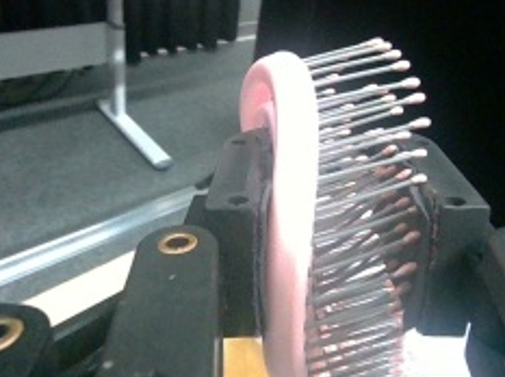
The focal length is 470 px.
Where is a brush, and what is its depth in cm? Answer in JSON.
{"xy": [347, 243], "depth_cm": 8.6}
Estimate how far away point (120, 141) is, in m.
1.756
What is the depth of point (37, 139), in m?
1.692
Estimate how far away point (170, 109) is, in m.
2.017
